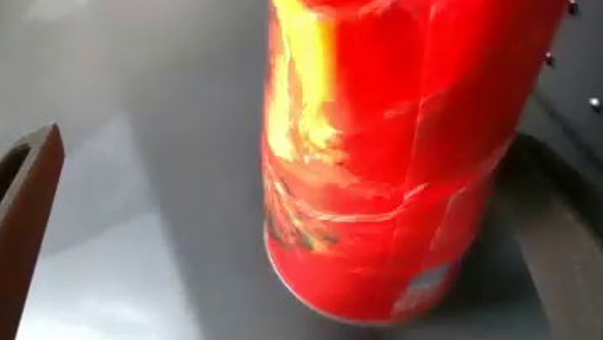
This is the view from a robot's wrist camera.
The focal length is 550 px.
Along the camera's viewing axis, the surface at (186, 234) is 0.221 m out.
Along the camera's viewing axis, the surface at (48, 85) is 0.264 m out.
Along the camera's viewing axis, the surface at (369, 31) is 0.086 m out.
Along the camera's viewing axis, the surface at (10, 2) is 0.298 m out.
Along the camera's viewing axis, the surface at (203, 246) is 0.219 m out.
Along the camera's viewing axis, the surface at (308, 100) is 0.104 m out.
